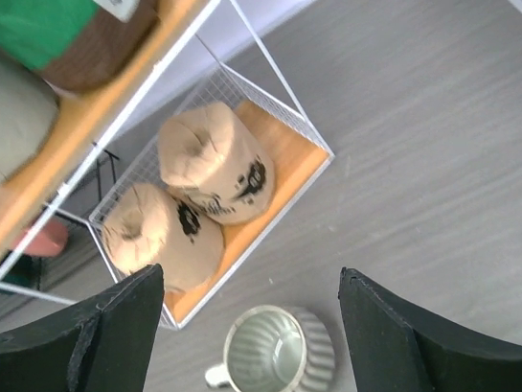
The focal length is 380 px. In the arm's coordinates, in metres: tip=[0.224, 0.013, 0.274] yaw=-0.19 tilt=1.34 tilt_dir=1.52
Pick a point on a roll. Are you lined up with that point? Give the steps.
Roll: at (214, 162)
Going straight down, the gripper lands at: (393, 347)
Error right in the picture: about -0.123 m
Error up in the picture: about 0.173 m
Picture right, in the arm's axes = (cos(yaw), sin(yaw)) = (cos(-0.19), sin(-0.19)) = (0.982, -0.189)
Picture up, in the arm's axes = (-sin(yaw), cos(yaw)) = (0.189, 0.982)
Move = error right * picture right + error up * picture up = -0.123 * (0.982, -0.189) + 0.173 * (0.189, 0.982) = (-0.088, 0.193) m
Goal = tip + move = (0.224, 0.013) + (-0.088, 0.193) = (0.136, 0.206) m
Distance to move = sqrt((-0.088)^2 + 0.193^2) = 0.212 m
Lined up (within 0.02 m)? 0.212 >= 0.02, so no
